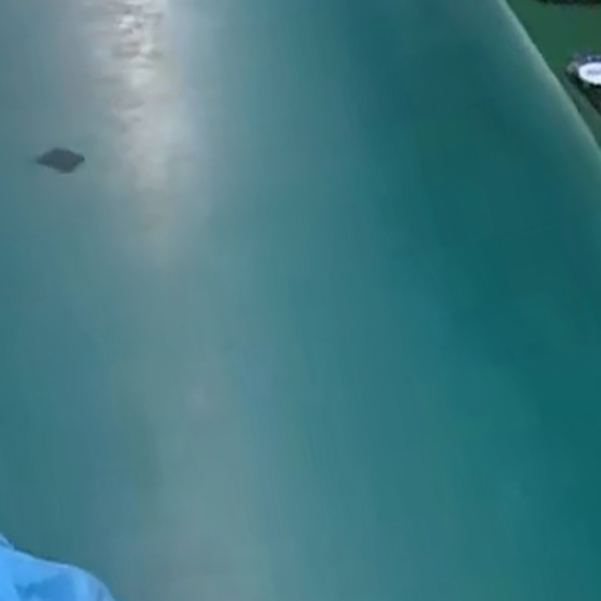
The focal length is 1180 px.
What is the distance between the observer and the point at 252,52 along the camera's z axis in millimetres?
634

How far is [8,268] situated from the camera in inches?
20.57

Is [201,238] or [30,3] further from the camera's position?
[30,3]

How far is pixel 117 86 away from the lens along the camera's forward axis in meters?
0.624

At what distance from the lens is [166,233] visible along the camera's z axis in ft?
1.717

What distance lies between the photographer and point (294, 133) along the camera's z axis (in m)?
0.570

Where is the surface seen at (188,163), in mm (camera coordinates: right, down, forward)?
(-54, -66, 565)

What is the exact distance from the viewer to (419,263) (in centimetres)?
49.5

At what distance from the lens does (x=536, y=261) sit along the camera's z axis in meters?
0.477

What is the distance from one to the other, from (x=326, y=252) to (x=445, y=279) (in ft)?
0.176

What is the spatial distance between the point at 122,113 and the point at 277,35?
10.7 centimetres

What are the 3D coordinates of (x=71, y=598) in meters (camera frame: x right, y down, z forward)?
(-0.060, 0.078, 0.317)

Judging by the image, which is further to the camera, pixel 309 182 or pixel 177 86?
pixel 177 86

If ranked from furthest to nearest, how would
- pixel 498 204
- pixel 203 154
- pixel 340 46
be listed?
pixel 340 46, pixel 203 154, pixel 498 204

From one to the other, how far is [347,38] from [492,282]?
212mm

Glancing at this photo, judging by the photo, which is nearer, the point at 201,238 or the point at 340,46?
the point at 201,238

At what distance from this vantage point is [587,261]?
46.7 centimetres

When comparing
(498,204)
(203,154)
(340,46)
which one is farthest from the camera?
(340,46)

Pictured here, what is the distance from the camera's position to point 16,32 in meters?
0.661

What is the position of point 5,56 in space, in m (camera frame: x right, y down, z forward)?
(-0.161, -0.134, 0.640)

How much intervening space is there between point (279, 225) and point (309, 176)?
0.034m

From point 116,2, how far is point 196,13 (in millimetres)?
51

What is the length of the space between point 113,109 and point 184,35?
0.261ft
